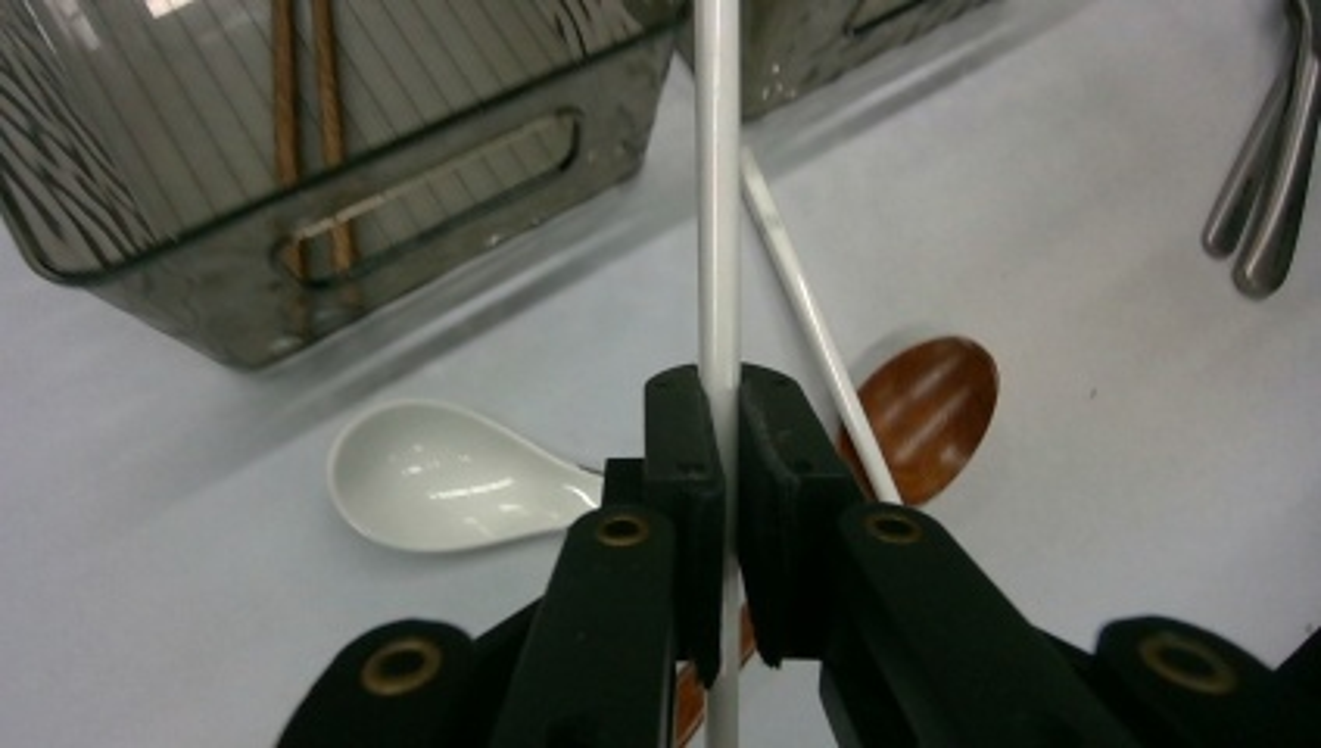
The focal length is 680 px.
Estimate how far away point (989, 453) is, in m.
0.233
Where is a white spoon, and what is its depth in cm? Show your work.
Position in the image: (447, 484)
Edges: (464, 409), (464, 546)
Size in pixels = 546 − 409 = 137 px
Actual size ≈ 4.0 cm
Distance from the camera = focal length × actual size / size in pixels = 680 × 4.0 / 137 = 19.9 cm
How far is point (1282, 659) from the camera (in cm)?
23.0
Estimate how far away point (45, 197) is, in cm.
14.8
